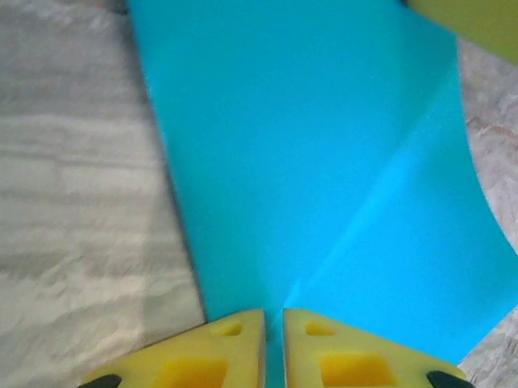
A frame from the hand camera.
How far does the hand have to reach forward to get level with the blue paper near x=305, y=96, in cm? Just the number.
1.8

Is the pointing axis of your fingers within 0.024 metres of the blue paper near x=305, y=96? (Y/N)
N

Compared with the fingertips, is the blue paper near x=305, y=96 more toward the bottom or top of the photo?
top

